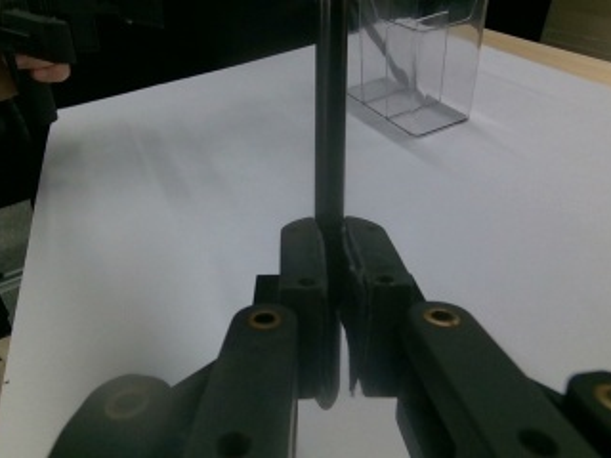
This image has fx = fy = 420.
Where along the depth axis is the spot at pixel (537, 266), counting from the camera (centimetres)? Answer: The z-distance from the camera to the spot at pixel (537, 266) is 23.0 cm.
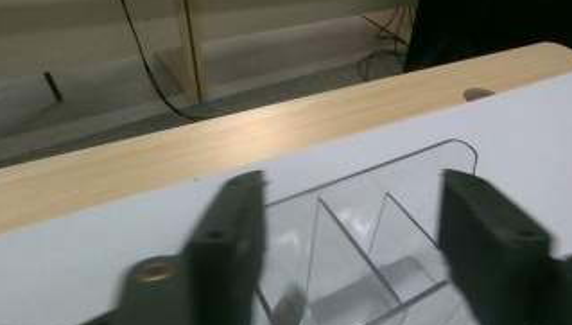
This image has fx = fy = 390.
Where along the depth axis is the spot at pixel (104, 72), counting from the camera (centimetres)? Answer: The z-distance from the camera to the spot at pixel (104, 72) is 175.0 cm.
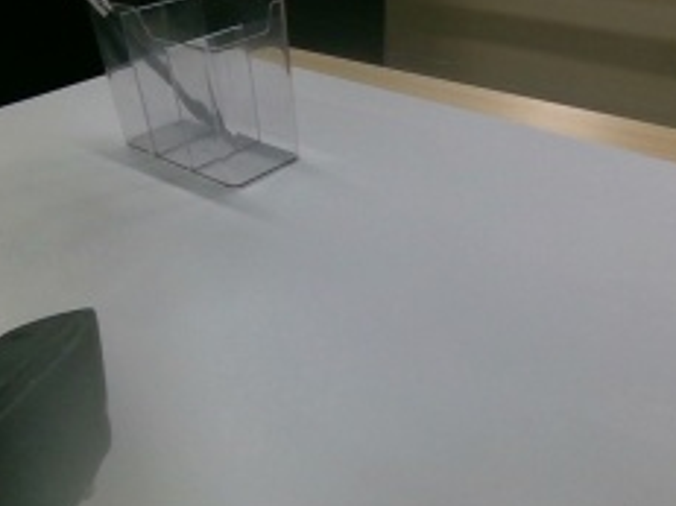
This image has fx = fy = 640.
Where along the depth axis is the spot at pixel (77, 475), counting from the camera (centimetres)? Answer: The z-distance from the camera to the spot at pixel (77, 475) is 7.9 cm.
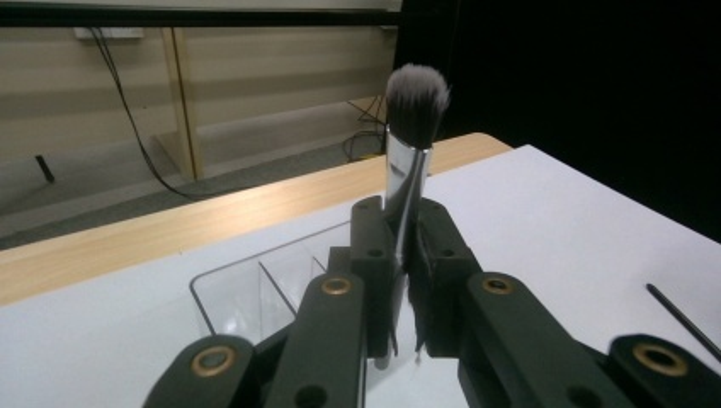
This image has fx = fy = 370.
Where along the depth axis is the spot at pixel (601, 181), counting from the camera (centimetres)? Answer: The z-distance from the camera to the spot at pixel (601, 181) is 107.9 cm.
